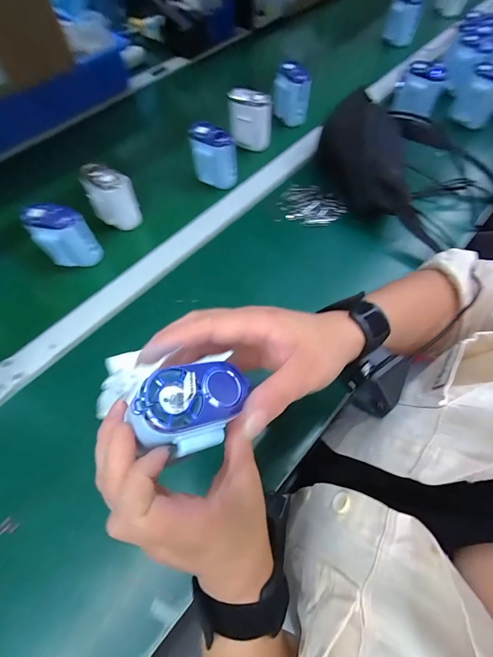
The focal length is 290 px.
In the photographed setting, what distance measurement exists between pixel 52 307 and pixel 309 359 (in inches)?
28.62

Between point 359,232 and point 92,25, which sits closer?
point 359,232

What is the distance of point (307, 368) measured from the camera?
0.190 meters

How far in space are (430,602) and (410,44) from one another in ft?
3.762

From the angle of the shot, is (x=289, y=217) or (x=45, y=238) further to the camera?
(x=289, y=217)

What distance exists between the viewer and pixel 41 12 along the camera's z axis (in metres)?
0.481

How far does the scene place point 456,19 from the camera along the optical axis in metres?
0.777

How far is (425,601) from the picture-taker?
155 millimetres

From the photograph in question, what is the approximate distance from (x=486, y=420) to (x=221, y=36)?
1.004 meters

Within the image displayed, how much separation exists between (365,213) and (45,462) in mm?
602

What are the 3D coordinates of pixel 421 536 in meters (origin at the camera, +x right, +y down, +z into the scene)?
(0.103, 0.123, 0.173)

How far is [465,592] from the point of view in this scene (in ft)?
0.451

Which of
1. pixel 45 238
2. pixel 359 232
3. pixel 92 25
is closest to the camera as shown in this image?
pixel 45 238

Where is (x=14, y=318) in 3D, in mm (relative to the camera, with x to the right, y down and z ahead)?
(-518, -22, 658)

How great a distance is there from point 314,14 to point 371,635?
4.729 ft

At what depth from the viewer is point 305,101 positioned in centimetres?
55.0

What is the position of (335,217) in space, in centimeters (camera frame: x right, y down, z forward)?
(14.4, -17.9, 47.4)

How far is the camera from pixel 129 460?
0.161 m

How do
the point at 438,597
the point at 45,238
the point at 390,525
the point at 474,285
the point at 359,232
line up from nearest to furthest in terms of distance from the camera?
the point at 438,597
the point at 390,525
the point at 474,285
the point at 45,238
the point at 359,232

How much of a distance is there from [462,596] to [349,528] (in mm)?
73

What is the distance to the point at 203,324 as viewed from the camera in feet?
0.617

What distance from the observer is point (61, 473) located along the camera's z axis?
0.436m

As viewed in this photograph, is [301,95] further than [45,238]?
Yes
